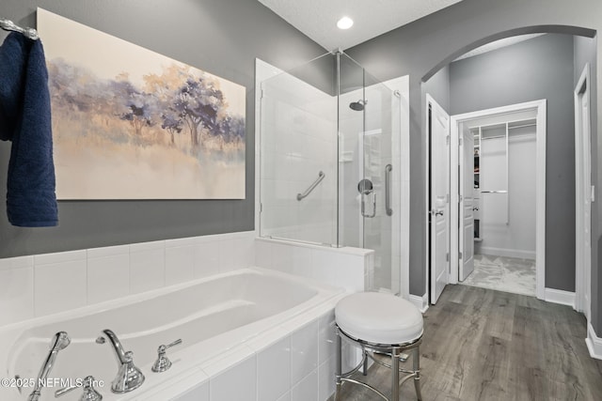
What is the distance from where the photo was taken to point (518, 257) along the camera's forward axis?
4.81 m

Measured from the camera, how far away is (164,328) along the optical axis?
164 centimetres

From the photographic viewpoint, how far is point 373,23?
8.77ft

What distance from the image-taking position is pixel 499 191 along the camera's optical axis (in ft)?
15.8

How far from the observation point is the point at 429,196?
2760 millimetres

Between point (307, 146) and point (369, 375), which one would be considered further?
point (307, 146)

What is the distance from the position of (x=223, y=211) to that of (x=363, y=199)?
117cm

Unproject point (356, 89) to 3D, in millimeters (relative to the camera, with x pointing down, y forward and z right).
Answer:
(-936, 2322, 464)

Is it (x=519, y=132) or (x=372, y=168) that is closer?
(x=372, y=168)

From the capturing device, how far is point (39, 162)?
3.59 ft

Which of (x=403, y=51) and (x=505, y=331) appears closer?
(x=505, y=331)

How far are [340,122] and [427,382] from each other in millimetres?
1866

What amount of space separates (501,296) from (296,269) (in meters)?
2.52

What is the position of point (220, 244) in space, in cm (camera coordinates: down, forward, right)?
(34, 210, -61)

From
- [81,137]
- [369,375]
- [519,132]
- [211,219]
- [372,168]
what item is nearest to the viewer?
[81,137]

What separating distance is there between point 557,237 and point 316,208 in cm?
257

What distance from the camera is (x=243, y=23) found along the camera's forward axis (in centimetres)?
225

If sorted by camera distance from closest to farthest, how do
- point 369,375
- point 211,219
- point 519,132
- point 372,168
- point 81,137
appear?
point 81,137 < point 369,375 < point 211,219 < point 372,168 < point 519,132

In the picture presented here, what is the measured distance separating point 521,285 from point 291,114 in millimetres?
3455

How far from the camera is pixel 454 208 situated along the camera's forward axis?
351cm

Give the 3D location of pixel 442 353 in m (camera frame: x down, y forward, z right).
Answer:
(1.07, 1.93, 0.99)

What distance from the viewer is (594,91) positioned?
1903 mm

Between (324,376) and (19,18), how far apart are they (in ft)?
7.46
